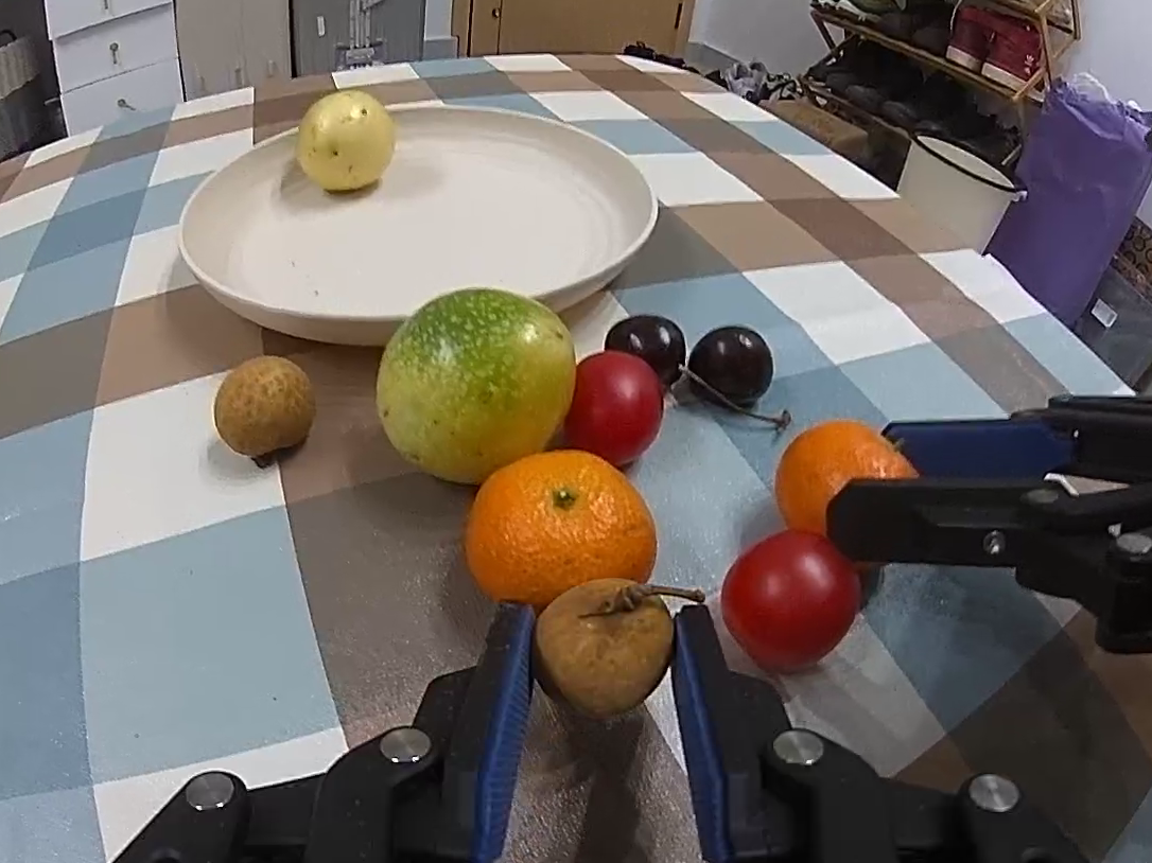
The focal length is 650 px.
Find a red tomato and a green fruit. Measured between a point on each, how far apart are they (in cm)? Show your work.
Red tomato: pixel (788, 594), depth ≈ 15.8 cm
Green fruit: pixel (475, 373), depth ≈ 16.8 cm
Gap across the image ≈ 9.8 cm
Depth gap = 16.8 − 15.8 = 1.0 cm
Straight-line distance = √(gap across the image² + depth gap²) = √(9.8² + 1.0²) = 9.9 cm
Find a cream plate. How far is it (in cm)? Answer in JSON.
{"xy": [488, 196], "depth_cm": 33.2}
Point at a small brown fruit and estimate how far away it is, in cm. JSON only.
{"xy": [263, 403], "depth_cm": 18.3}
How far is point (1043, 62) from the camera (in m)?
1.140
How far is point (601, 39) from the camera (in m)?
2.468
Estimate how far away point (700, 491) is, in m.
0.219
